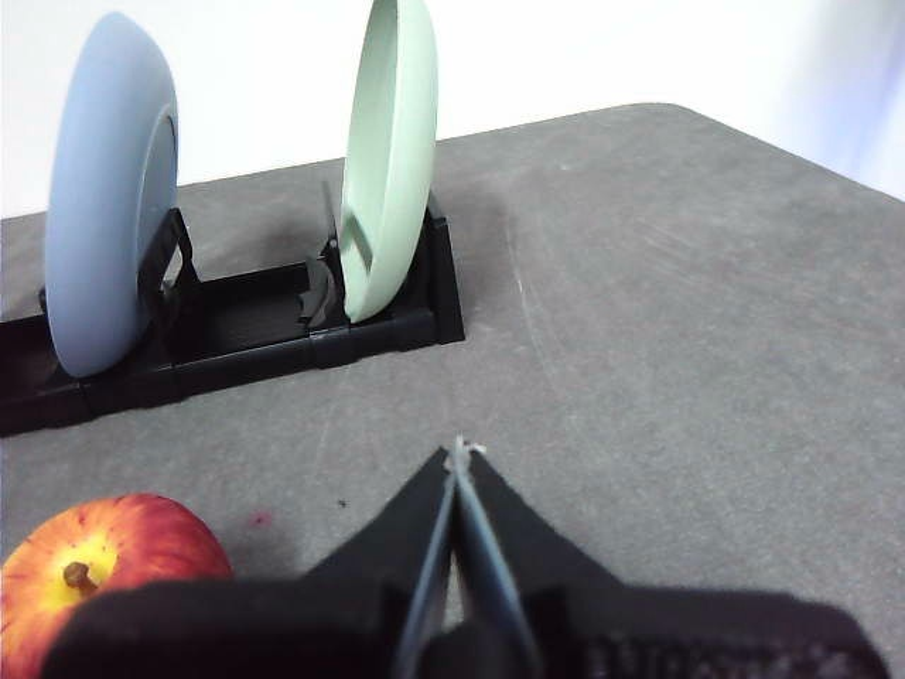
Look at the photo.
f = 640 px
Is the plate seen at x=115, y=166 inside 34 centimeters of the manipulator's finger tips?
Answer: yes
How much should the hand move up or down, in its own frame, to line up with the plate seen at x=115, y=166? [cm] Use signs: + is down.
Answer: -4.0
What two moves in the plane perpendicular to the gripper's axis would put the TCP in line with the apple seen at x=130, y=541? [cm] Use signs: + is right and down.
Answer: (-10.3, 5.8)
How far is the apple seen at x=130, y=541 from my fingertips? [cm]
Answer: 12.7
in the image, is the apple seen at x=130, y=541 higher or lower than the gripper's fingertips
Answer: lower
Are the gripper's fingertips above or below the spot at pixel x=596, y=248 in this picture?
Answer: below
